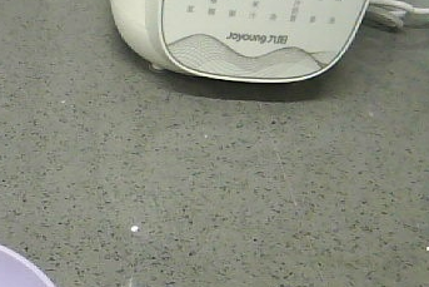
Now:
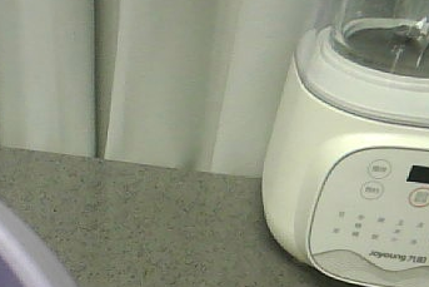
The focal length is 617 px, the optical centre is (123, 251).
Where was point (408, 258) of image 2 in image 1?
[268, 39]
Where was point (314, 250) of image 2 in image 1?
[168, 38]
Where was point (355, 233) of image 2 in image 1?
[211, 11]
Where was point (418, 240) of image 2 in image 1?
[278, 13]
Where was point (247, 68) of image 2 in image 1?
out of view
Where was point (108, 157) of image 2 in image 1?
out of view
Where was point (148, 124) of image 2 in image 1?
out of view
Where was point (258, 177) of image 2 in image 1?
out of view
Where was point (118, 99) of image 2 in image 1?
out of view
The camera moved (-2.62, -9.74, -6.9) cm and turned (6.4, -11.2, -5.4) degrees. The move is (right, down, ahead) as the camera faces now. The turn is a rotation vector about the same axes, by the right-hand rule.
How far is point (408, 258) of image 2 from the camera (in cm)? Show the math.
Match in image 1: (268, 39)
Lens distortion: small
Corrected for the turn = (268, 39) rotated by (-6.4, 11.2, 5.4) degrees = (414, 122)
Parallax in y = 122 - 258 = -136 px
Pixels from centre = 122 - 251 = -129 px
Depth = (focal length × move down - pixels from centre × move ahead) / parallax = (617 × (-9.74) - (-129) × (-6.9)) / (-136) = (-6009.58 - 890.1) / (-136) = -6899.68 / (-136) = 50.7 cm
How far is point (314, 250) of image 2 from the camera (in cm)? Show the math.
Match in image 1: (168, 38)
Lens distortion: small
Corrected for the turn = (168, 38) rotated by (-6.4, 11.2, 5.4) degrees = (306, 117)
Parallax in y = 117 - 250 = -133 px
Pixels from centre = 117 - 251 = -134 px
Depth = (focal length × move down - pixels from centre × move ahead) / parallax = (617 × (-9.74) - (-134) × (-6.9)) / (-133) = (-6009.58 - 924.6) / (-133) = -6934.18 / (-133) = 52.1 cm
